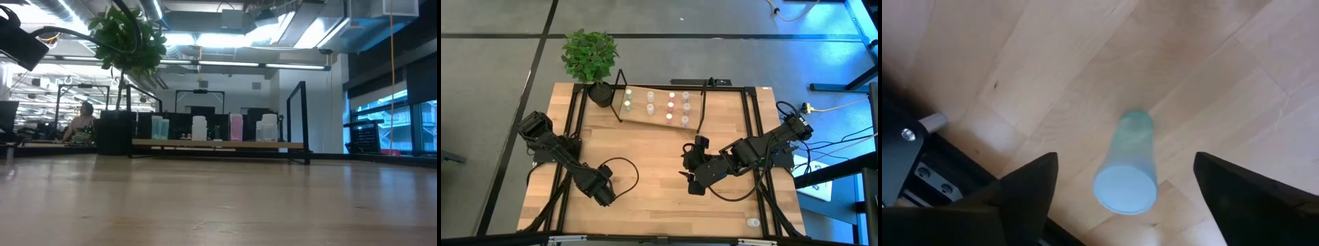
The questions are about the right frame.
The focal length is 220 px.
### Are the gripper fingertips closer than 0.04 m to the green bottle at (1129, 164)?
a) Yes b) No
a

